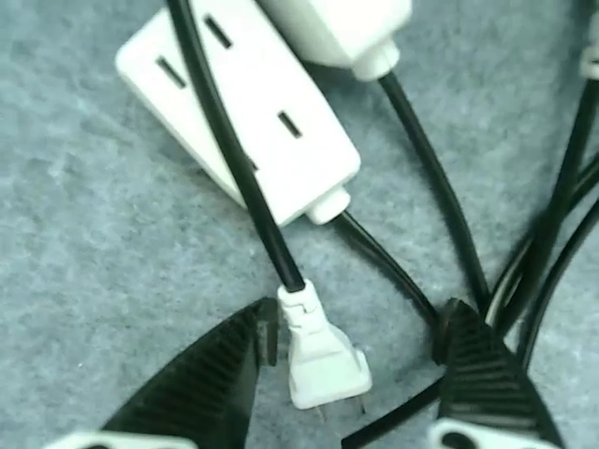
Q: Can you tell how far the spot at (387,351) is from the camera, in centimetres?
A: 13 cm
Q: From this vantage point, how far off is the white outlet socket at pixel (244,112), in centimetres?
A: 9 cm
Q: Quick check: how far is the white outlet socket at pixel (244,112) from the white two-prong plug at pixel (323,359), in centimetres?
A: 7 cm
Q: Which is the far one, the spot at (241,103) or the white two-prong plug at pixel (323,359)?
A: The white two-prong plug at pixel (323,359)
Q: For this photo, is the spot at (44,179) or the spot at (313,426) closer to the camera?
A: The spot at (44,179)
